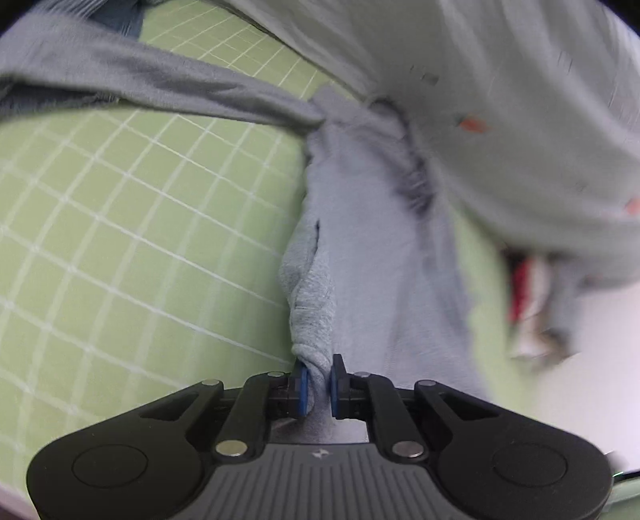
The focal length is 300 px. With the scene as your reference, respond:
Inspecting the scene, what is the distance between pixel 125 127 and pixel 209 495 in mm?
298

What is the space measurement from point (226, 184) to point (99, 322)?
6.71 inches

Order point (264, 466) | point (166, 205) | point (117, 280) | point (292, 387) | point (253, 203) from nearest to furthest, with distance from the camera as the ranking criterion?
point (264, 466), point (292, 387), point (117, 280), point (166, 205), point (253, 203)

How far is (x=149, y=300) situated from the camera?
196 millimetres

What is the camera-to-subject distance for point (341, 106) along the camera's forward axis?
1.383ft

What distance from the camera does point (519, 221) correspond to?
2.053ft

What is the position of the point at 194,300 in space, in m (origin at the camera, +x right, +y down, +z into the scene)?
(-0.099, 0.008, 0.219)

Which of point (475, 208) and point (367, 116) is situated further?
point (475, 208)

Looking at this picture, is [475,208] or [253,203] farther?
[475,208]

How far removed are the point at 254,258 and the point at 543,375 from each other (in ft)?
3.265

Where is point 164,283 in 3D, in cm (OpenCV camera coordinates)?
(-12.0, -0.5, 20.6)

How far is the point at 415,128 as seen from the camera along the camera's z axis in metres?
0.517

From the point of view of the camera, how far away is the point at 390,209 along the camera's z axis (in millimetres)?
410

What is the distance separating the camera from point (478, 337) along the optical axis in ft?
1.763

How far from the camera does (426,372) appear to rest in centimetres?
36.1

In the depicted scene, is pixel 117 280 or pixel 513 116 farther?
pixel 513 116

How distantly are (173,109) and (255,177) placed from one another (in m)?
0.121

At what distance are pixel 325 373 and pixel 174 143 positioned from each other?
0.825 ft

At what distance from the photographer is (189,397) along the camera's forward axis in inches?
3.28

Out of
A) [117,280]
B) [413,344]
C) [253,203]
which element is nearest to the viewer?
[117,280]

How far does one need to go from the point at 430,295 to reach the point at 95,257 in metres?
0.404

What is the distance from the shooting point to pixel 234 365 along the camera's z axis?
22.6 centimetres

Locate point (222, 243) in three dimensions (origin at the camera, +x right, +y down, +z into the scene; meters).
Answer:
(-0.085, -0.041, 0.248)
